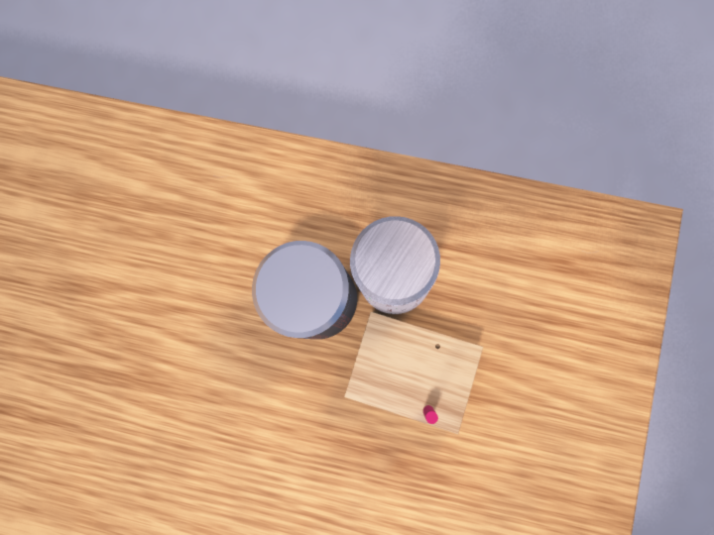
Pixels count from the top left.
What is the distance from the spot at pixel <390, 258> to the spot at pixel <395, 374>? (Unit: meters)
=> About 0.114 meters
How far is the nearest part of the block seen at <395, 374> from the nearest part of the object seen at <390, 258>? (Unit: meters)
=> About 0.005 meters
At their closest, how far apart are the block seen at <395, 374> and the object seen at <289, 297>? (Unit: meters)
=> About 0.016 meters
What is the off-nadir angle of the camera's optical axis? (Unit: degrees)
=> About 9 deg
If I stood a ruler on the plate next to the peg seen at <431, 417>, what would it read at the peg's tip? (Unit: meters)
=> About 0.044 meters
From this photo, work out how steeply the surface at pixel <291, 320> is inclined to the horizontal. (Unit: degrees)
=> About 0 deg
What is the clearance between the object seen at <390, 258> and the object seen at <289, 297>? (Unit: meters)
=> About 0.004 meters
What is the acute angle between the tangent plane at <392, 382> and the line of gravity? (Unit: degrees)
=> About 90 deg
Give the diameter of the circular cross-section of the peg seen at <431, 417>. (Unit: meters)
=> About 0.009 meters
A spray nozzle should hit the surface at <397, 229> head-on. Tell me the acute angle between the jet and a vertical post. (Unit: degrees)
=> About 0 deg
